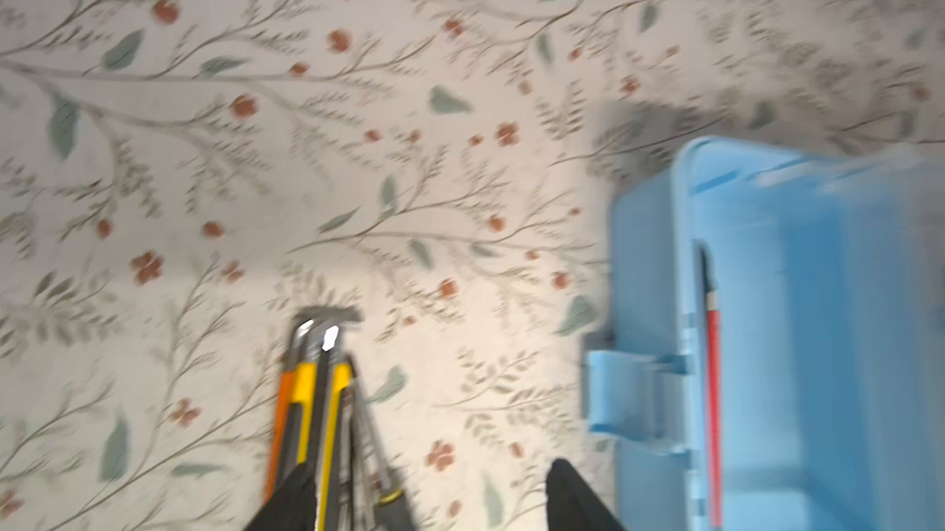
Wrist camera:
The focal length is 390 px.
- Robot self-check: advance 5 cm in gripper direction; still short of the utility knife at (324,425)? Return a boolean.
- True
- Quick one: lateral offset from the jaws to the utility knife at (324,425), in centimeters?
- 5.5 cm to the left, more or less.
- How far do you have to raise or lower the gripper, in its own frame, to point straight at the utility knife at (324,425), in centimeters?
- It's 7.9 cm down.
